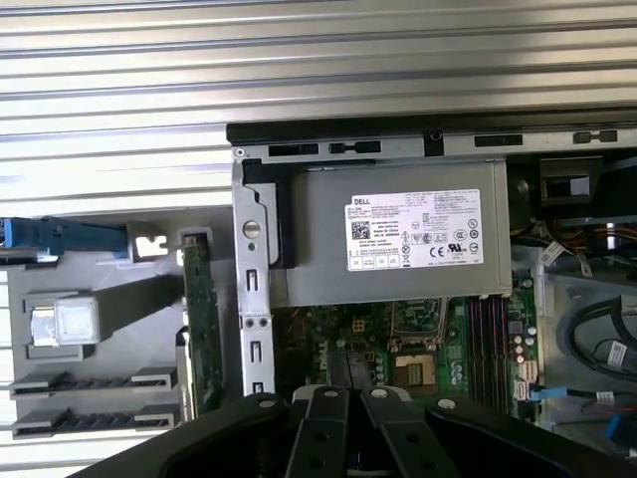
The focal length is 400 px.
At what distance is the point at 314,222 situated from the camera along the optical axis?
0.728 feet

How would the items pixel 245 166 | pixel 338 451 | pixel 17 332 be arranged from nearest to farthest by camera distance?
pixel 338 451
pixel 245 166
pixel 17 332

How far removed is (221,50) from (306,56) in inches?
3.22

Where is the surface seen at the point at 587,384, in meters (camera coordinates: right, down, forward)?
(0.265, 0.140, 0.383)

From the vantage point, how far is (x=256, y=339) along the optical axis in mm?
207

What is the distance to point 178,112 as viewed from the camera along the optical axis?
0.377 metres

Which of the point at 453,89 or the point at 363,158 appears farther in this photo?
the point at 453,89

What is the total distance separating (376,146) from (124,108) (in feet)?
0.934

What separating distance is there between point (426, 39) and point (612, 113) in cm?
21.1

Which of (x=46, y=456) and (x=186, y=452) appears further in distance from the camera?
(x=46, y=456)

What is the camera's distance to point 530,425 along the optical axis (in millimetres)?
94

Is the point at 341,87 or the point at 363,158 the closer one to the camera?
the point at 363,158

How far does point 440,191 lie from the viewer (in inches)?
8.79

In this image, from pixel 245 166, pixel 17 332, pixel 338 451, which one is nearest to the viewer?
pixel 338 451

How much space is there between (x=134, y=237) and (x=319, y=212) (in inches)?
7.90

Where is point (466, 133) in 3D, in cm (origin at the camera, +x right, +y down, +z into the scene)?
(8.0, -5.9, 21.3)

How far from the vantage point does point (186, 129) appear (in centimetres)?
37.7

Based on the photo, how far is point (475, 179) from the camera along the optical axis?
8.80 inches

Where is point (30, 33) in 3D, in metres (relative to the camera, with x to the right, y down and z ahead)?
(-0.278, -0.202, 0.375)

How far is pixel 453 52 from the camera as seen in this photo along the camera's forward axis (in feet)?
1.227

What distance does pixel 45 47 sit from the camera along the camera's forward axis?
1.232ft

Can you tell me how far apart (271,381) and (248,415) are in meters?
0.112

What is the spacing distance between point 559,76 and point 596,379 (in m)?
0.298
